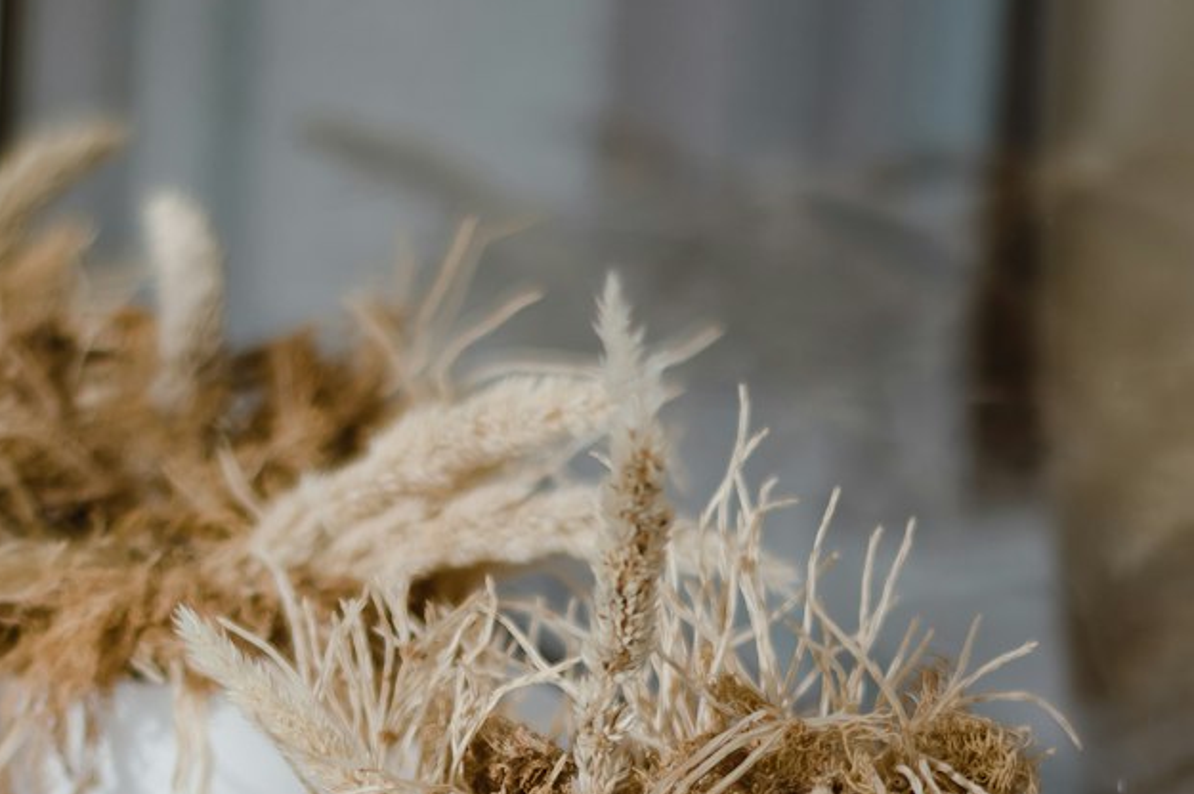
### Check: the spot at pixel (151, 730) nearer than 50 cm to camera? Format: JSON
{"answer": false}

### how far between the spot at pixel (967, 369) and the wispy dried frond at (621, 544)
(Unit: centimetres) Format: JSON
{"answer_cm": 42.7}

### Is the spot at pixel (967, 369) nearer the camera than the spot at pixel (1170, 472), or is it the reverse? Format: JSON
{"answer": "spot at pixel (1170, 472)"}

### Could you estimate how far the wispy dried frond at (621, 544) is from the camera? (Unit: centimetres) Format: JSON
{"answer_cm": 83.8}

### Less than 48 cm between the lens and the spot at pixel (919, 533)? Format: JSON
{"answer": false}

